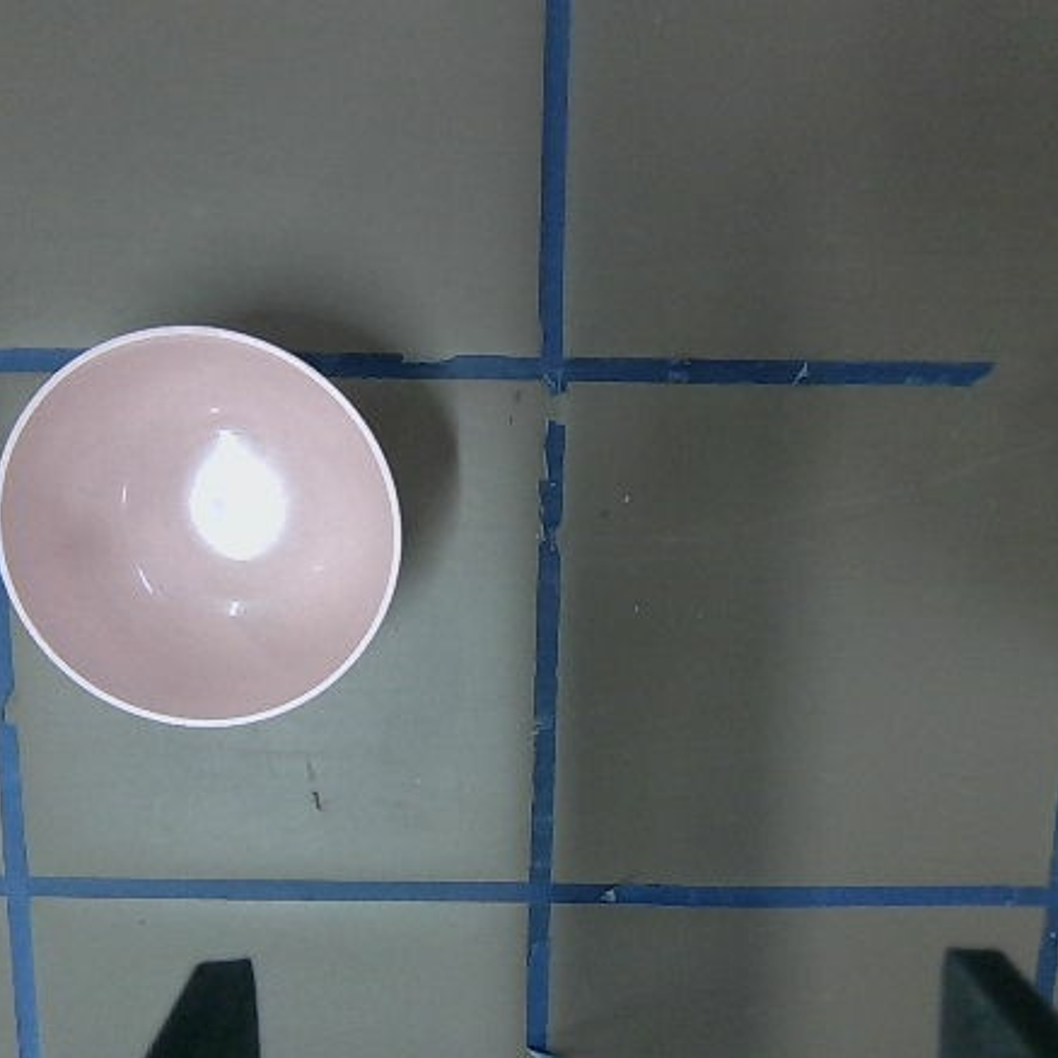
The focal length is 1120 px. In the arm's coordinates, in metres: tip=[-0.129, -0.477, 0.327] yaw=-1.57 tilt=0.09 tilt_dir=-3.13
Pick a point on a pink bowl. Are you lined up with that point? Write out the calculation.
Pink bowl: pixel (199, 518)
Where the gripper would land: (531, 564)
Offset right in the image ≈ -0.141 m
Offset up in the image ≈ 0.024 m
Image right, in the arm's axes = (cos(yaw), sin(yaw)) = (cos(-1.57), sin(-1.57)) = (0.001, -1.000)
Image up, in the arm's axes = (-sin(yaw), cos(yaw)) = (1.000, 0.001)
Move = offset right · image right + offset up · image up = -0.141 · (0.001, -1.000) + 0.024 · (1.000, 0.001) = (0.024, 0.141) m
New position = tip + move = (-0.129, -0.477) + (0.024, 0.141) = (-0.105, -0.336) m
Length of the move = √(0.024² + 0.141²) = 0.143 m
Lined up (within 0.02 m)? 0.143 ≥ 0.02, so no
